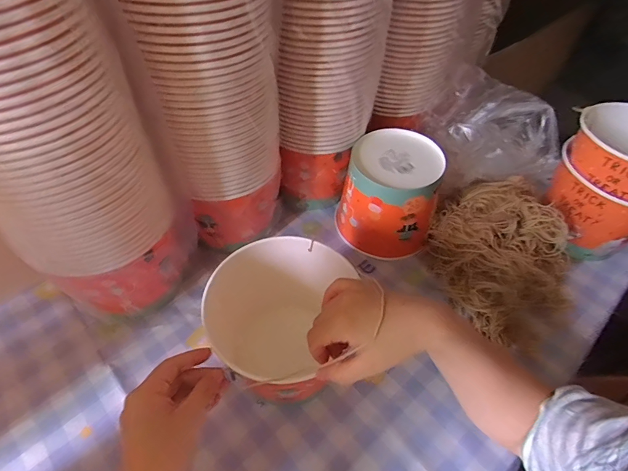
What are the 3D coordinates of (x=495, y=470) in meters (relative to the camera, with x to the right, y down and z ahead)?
(0.198, 0.256, 0.409)

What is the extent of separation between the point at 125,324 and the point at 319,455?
300mm

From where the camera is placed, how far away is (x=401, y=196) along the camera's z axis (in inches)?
19.75

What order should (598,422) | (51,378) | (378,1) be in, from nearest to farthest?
(598,422), (378,1), (51,378)

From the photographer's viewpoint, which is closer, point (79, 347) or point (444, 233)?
point (79, 347)

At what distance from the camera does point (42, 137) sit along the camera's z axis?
0.277 m

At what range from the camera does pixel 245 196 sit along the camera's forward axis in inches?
19.12

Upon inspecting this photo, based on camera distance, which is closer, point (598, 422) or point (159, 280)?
point (598, 422)

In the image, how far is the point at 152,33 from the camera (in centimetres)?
31.2

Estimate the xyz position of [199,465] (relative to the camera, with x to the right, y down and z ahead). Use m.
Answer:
(-0.121, 0.244, 0.398)

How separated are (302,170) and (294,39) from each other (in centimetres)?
19.2

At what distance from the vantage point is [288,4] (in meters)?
0.387

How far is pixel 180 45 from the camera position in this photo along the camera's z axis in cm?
32.3

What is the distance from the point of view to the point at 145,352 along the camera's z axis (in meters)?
0.480

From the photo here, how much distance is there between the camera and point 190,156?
0.413 m

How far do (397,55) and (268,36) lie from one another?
24.4 centimetres

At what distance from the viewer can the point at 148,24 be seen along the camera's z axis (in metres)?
0.305

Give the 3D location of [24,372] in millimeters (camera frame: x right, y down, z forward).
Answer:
(-353, 167, 459)

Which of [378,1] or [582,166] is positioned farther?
[582,166]

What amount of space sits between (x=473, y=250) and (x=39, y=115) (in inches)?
19.69

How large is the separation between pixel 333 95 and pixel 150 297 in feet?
1.141

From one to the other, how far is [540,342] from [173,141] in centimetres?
52.5

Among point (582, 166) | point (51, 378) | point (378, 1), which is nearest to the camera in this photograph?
point (378, 1)
